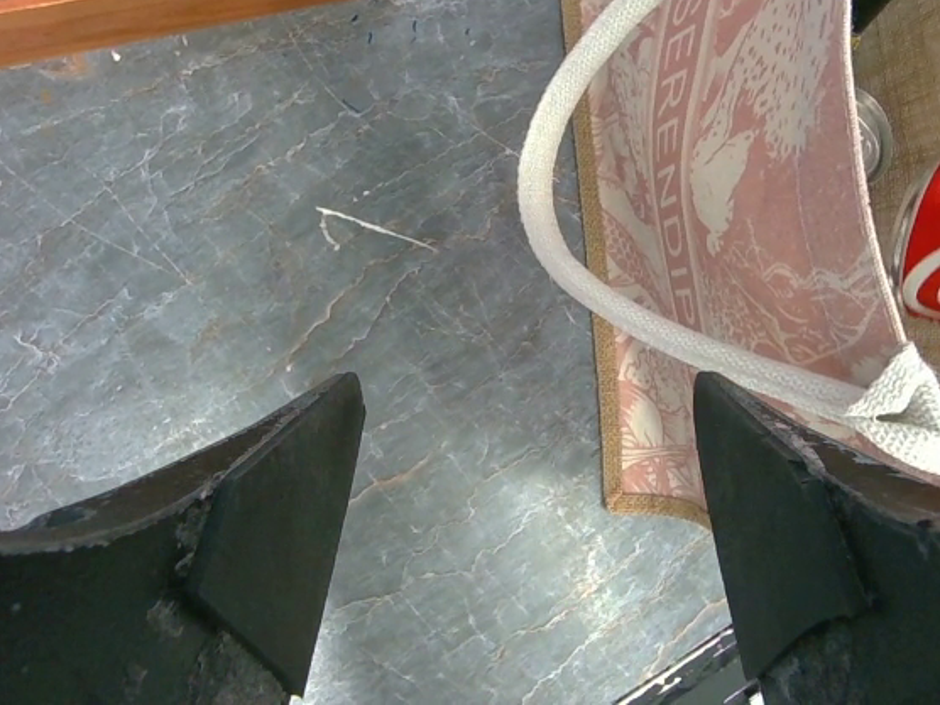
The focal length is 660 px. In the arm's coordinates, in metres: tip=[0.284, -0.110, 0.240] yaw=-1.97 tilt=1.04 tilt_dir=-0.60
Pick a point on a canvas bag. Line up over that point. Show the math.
Canvas bag: pixel (781, 306)
Where the gripper would land: (394, 383)
Gap right in the image ≈ 0.099 m
Gap up in the image ≈ 0.025 m
Image right, in the arm's axes = (cos(yaw), sin(yaw)) = (cos(-1.97), sin(-1.97)) = (-0.389, -0.921)
Image up, in the arm's axes = (-sin(yaw), cos(yaw)) = (0.921, -0.389)
Move = gap right × image right + gap up × image up = 0.099 × (-0.389, -0.921) + 0.025 × (0.921, -0.389) = (-0.015, -0.101) m
New position = tip + move = (0.284, -0.110) + (-0.015, -0.101) = (0.269, -0.211) m
Distance to move = √((-0.015)² + (-0.101)²) = 0.102 m
Lined up to begin with (within 0.02 m)? 0.102 ≥ 0.02, so no
